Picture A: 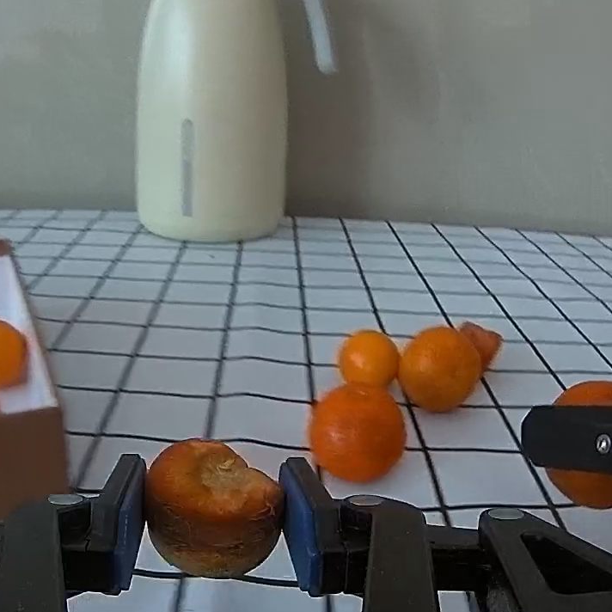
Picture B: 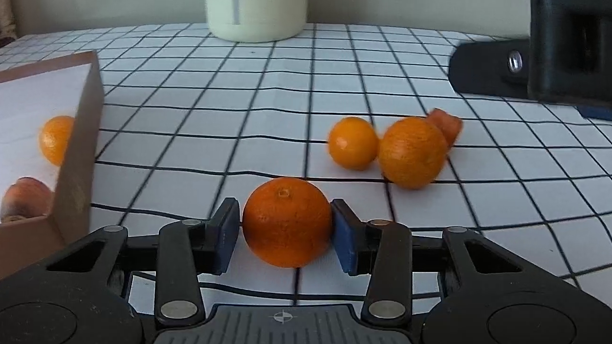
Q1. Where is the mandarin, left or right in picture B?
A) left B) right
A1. B) right

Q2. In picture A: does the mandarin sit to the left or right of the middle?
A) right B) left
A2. A) right

